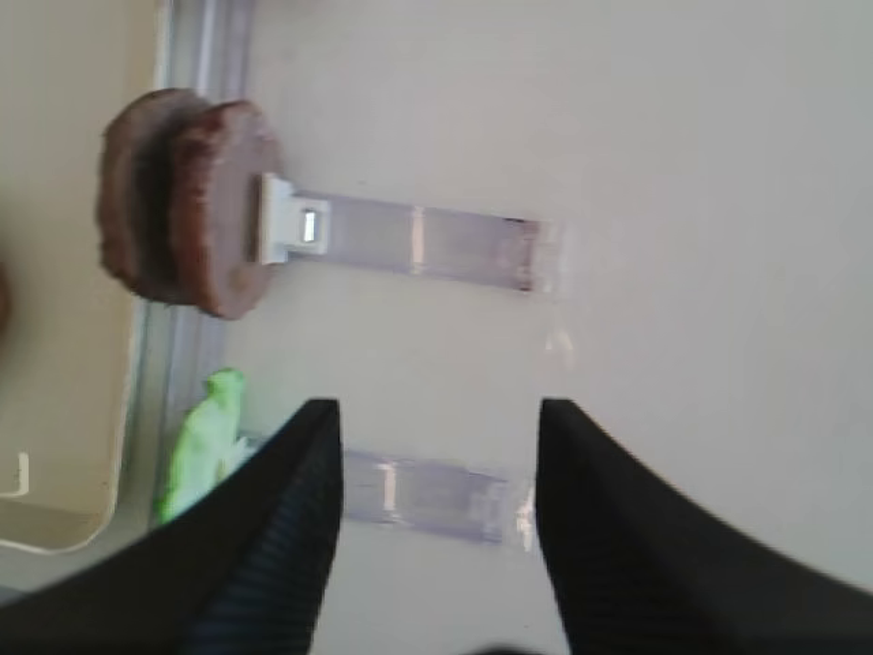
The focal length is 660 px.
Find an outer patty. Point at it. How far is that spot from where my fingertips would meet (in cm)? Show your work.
Where the fingertips would meet: at (437, 443), depth ≈ 12.2 cm
Outer patty: at (138, 139), depth ≈ 24.2 cm
Ahead = object depth - fingertip depth = 24.2 - 12.2 = 12.0 cm
Right of the fingertips ≈ -10.8 cm
Down from the fingertips ≈ -8.5 cm
Distance = √(ahead² + right² + down²) = √(12.0² + (-10.8)² + (-8.5)²) = 18.2 cm
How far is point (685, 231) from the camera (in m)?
0.315
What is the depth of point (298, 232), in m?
0.296
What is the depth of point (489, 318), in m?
0.323
